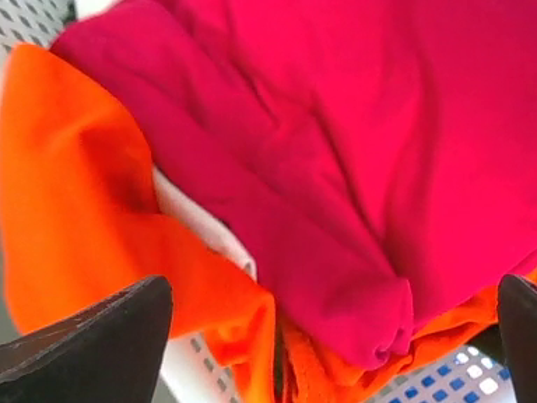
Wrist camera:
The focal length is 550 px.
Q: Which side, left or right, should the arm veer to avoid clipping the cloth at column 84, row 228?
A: Right.
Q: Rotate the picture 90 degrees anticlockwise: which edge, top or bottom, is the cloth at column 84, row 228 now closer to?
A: Bottom.
